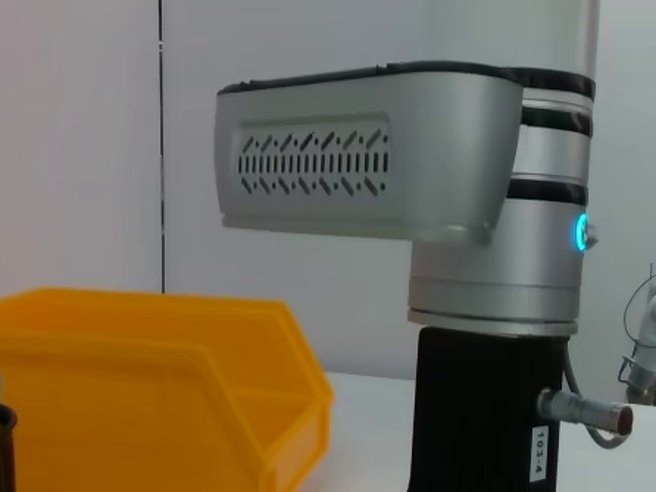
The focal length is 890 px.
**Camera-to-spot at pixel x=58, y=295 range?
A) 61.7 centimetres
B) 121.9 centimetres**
A) 61.7 centimetres

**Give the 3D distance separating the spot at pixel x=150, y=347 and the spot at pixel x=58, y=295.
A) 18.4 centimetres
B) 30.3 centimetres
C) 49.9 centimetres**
A) 18.4 centimetres

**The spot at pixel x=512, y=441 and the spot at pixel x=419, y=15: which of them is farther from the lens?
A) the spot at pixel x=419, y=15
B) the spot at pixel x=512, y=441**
A) the spot at pixel x=419, y=15

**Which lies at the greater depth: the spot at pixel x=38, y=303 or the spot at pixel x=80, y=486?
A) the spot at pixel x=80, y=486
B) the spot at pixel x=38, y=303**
B) the spot at pixel x=38, y=303

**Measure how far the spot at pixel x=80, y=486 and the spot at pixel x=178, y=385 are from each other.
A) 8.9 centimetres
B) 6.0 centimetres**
A) 8.9 centimetres

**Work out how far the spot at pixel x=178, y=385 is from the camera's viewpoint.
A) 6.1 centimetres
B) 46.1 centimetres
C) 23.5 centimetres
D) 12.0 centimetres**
B) 46.1 centimetres

